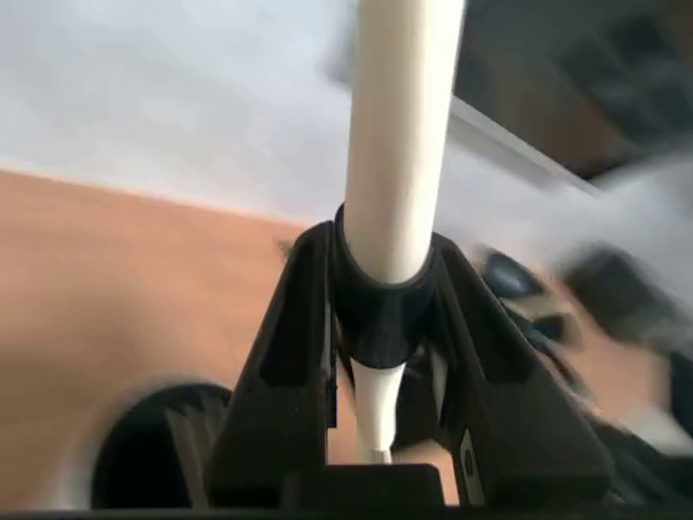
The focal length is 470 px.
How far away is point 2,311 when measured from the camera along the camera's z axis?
18.55 inches

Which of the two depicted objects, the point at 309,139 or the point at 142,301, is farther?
the point at 309,139

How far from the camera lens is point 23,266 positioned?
51.9cm

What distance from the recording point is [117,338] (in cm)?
54.0

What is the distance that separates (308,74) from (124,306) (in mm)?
445

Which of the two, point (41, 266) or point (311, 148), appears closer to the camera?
point (41, 266)

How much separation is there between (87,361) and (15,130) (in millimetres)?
341

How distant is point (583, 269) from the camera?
148.7 centimetres

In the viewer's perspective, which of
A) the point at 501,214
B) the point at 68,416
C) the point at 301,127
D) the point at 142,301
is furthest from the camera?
the point at 501,214

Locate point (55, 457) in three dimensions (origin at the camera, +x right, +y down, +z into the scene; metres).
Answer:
(-0.268, 0.181, 0.419)

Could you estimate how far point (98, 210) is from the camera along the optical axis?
642 mm

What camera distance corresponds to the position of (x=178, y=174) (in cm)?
78.4

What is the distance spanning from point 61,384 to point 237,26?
19.40 inches

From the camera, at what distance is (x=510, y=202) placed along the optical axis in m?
1.29

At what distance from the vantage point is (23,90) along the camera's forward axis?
1.875 feet

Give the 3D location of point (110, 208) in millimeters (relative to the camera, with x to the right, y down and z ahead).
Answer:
(-337, -74, 660)

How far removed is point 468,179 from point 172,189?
2.357ft

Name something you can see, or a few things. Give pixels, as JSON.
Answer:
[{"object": "white knife", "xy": [402, 116]}]
